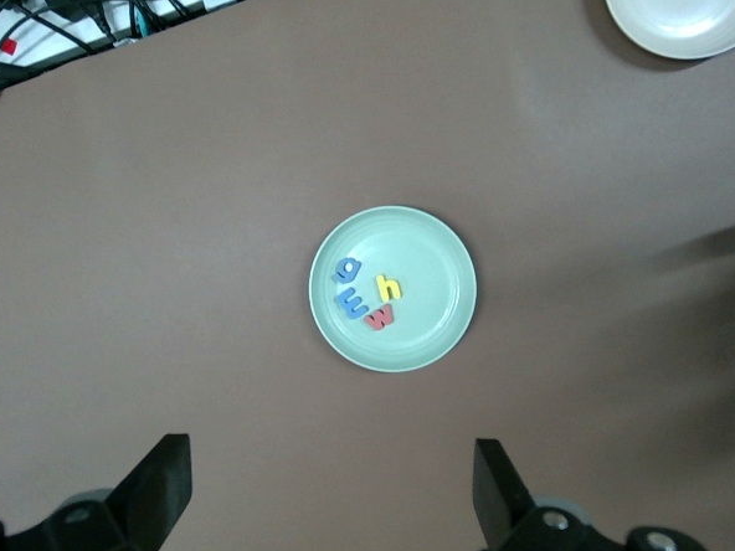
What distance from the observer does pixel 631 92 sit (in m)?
0.570

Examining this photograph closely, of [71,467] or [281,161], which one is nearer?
[281,161]

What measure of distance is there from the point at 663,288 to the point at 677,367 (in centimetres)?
10.1

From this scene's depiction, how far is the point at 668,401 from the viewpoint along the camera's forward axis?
595 mm

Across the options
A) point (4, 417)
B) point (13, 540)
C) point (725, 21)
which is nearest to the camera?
point (13, 540)

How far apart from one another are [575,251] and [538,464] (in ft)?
0.898

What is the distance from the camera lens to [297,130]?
23.33 inches

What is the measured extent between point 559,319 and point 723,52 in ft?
1.186

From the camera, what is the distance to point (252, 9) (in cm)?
58.5

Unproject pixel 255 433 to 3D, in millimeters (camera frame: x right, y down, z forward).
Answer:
(-147, 207, 624)

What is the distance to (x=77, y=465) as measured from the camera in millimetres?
640

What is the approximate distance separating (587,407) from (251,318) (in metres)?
0.439

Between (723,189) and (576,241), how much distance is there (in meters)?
0.181

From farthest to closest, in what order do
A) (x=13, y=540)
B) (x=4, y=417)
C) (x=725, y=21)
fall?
(x=4, y=417), (x=725, y=21), (x=13, y=540)

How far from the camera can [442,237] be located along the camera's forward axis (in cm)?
57.7

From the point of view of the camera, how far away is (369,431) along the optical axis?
0.616m

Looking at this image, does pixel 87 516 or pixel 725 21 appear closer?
pixel 87 516

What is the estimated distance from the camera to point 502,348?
0.599 m

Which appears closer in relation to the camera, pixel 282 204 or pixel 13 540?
pixel 13 540

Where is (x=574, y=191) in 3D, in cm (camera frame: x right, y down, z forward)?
(24.9, -10.1, 58.1)

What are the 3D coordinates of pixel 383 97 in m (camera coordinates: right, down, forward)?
(0.019, -0.216, 0.585)

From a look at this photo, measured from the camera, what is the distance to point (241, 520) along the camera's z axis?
2.081ft
